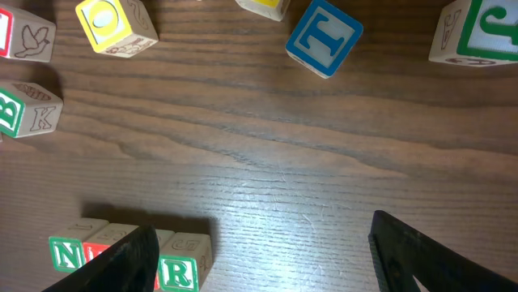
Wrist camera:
**Question:** How far sideways, vertically and forward or back is the green-lettered cube near (65, 242) from the tool tip? Use mm. Return JSON. Use signs: + is right and up and forward.
**Answer:** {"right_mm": -144, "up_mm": -77, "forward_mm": 75}

**Question:** How far is it, along the gripper's heading, from the fingertips to the light-wood cube near (31, 106)? Use mm. Return JSON.
**Answer:** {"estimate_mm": 105}

**Question:** Give the lateral move that would center the gripper on the light-wood cube near (31, 106). Use mm. Return JSON. Use signs: + is right.
**Answer:** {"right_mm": -159}

